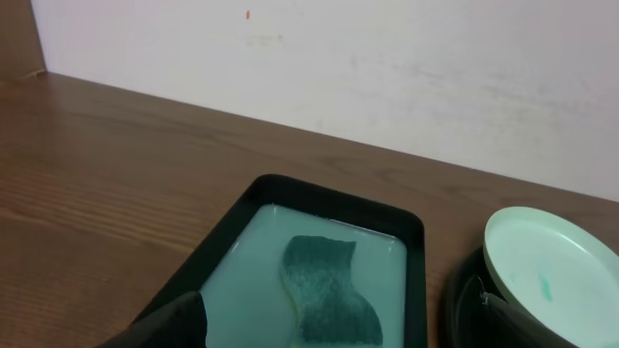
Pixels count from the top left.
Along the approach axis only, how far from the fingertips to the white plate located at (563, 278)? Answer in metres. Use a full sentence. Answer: The forward distance from the fingertips along the approach axis to the white plate located at (563, 278) is 0.220 metres.
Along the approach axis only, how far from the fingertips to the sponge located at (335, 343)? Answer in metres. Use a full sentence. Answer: The forward distance from the fingertips along the approach axis to the sponge located at (335, 343) is 0.096 metres.
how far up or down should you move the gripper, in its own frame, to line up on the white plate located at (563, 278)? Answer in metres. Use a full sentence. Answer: The TCP, moving up or down in the end effector's frame to center on the white plate located at (563, 278), needs to go 0.177 metres down.
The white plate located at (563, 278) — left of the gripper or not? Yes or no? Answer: no
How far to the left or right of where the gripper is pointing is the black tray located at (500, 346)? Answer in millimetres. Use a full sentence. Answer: Seen from the wrist camera, the black tray located at (500, 346) is offset from the fingertips by 39 millimetres right.
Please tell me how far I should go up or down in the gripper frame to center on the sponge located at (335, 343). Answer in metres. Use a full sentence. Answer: The up/down offset of the sponge located at (335, 343) from the tool axis, in gripper coordinates, is 0.128 metres down.
